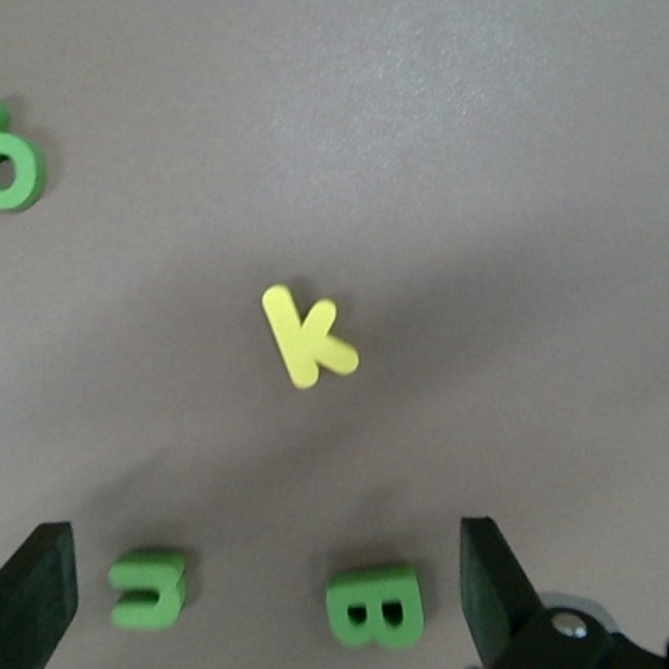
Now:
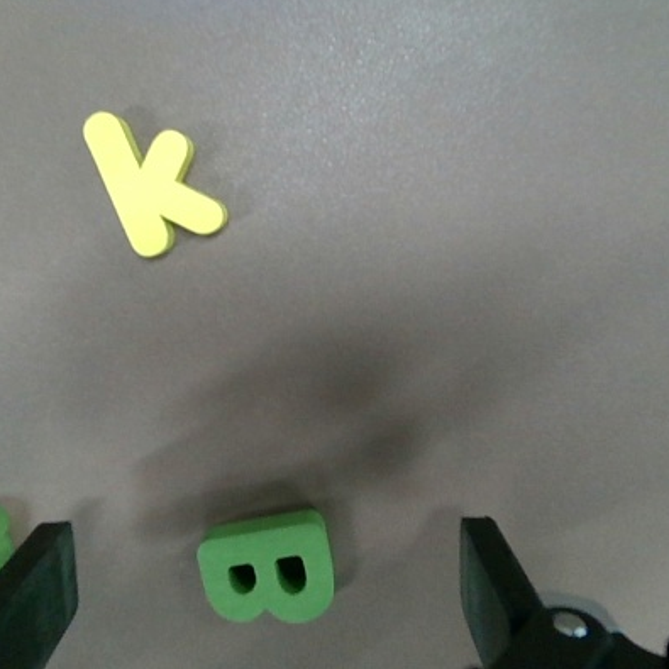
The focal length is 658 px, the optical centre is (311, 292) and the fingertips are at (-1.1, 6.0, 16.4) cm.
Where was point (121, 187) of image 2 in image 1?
[288, 339]
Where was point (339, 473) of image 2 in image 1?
[428, 537]
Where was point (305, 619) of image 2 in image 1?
[402, 645]
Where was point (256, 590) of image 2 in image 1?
[367, 623]
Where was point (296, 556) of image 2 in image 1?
[396, 599]
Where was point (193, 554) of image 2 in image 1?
[323, 598]
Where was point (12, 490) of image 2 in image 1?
[190, 544]
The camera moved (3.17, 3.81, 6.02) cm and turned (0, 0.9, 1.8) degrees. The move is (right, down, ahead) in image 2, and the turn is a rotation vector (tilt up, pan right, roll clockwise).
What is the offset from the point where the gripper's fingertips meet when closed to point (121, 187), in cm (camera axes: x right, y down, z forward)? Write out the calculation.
Same point in image 1: (288, 339)
Lens distortion: small
With the camera's turn undone = (288, 339) rotated by (0, -0.9, -1.8) degrees = (279, 340)
Shift in x = 279 - 121 = 158 px
Pixels from centre = 279 - 311 = -32 px
Depth = (focal length * move right - pixels from centre * move ahead) / shift = (658 * 3.17 - (-32) * 6.02) / 158 = (2085.86 - (-192.64)) / 158 = 2278.5 / 158 = 14.4 cm
Right of the camera = (x - centre x) * depth / focal length = (121 - 311) * 14.4 / 658 = -4.2 cm
Down from the camera = (y - centre y) * depth / focal length = (187 - 292) * 14.4 / 658 = -2.3 cm
Offset = (right, down, depth) - fingertips = (-4.2, -2.3, 14.4) - (-1.1, 6.0, 16.4) = (-3.1, -8.3, -2.0) cm
Would closing now pinch that exact spot? no
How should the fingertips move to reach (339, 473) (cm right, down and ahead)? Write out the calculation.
Same point in image 1: (428, 537)
Lens distortion: small
With the camera's turn undone = (428, 537) rotated by (0, -0.9, -1.8) degrees = (425, 533)
Shift in x = 425 - 339 = 86 px
Pixels from centre = 425 - 311 = 114 px
Depth = (focal length * move right - pixels from centre * move ahead) / shift = (658 * 3.17 - 114 * 6.02) / 86 = (2085.86 - 686.28) / 86 = 1399.58 / 86 = 16.3 cm
Right of the camera = (x - centre x) * depth / focal length = (339 - 311) * 16.3 / 658 = 0.7 cm
Down from the camera = (y - centre y) * depth / focal length = (473 - 292) * 16.3 / 658 = 4.5 cm
Offset = (right, down, depth) - fingertips = (0.7, 4.5, 16.3) - (-1.1, 6.0, 16.4) = (1.8, -1.5, -0.1) cm
Would closing now pinch that exact spot? maybe
